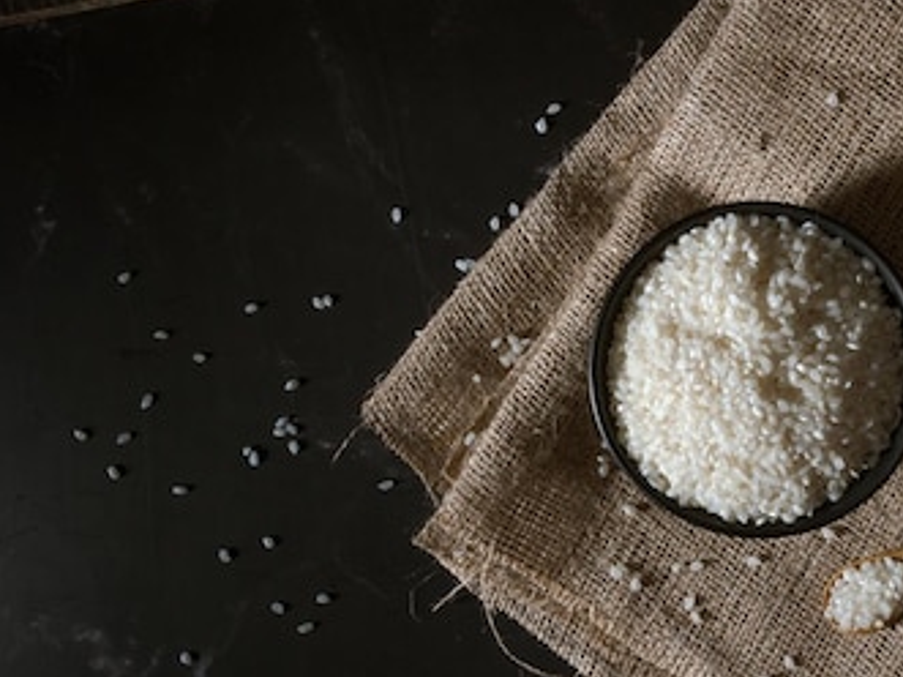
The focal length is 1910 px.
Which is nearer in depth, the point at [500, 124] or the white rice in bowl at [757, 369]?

The white rice in bowl at [757, 369]

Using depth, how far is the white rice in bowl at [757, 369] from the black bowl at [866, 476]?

5.3 cm

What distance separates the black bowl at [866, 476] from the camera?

62.3 cm

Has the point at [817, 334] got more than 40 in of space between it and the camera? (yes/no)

No

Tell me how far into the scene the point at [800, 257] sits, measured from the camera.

61.6 cm

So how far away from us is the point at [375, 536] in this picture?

73.1 cm

